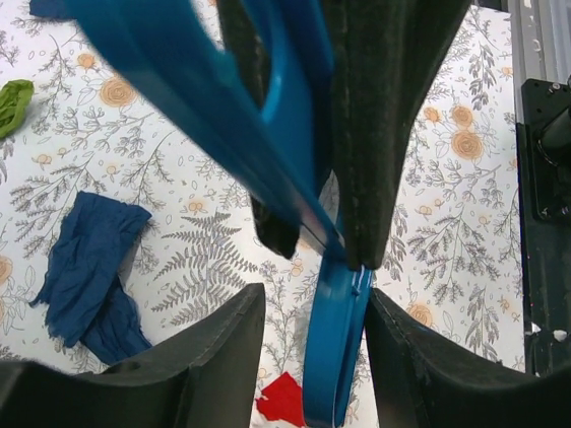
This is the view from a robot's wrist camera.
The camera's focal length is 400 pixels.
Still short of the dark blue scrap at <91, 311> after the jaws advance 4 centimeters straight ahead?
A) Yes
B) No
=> A
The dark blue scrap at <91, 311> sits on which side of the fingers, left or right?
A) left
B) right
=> A
